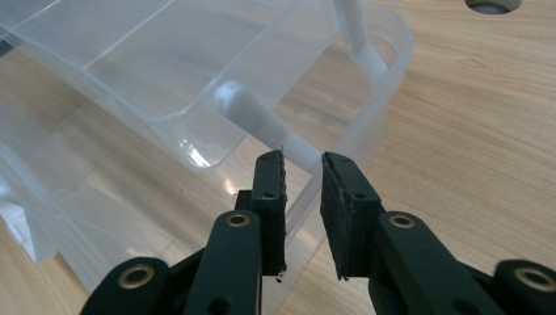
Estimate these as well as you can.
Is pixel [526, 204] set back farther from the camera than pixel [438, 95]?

No

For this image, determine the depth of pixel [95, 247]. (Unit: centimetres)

22.2 centimeters

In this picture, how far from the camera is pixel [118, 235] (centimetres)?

22.5 centimeters

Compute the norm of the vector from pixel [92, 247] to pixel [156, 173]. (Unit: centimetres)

7.4 centimeters

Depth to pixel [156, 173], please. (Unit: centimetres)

25.1 centimeters

